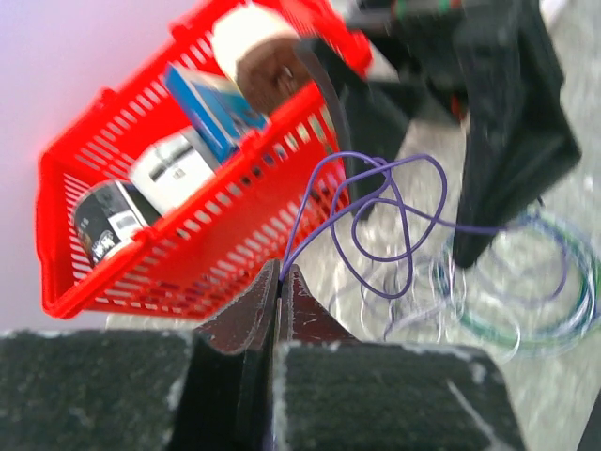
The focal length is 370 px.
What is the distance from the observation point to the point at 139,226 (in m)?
0.41

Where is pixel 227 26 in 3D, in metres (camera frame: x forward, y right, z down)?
(0.496, -0.097, -0.273)

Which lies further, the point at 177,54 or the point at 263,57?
the point at 177,54

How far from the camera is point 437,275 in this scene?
0.46 meters

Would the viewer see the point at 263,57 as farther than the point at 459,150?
No

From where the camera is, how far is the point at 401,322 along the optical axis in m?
0.46

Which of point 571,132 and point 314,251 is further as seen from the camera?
point 314,251

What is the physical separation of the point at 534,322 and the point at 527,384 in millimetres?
65

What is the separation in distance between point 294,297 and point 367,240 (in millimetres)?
432

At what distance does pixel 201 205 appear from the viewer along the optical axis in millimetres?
377

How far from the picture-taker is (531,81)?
0.464 ft

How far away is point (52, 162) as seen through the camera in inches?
22.33

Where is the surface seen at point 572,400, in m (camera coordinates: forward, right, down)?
(0.354, 0.266, 0.168)

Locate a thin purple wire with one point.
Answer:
[394,219]

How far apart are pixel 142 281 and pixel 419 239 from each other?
1.163ft

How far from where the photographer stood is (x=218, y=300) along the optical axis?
56.5 centimetres

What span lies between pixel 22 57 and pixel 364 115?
53.8cm

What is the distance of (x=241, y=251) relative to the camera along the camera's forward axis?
0.50 meters
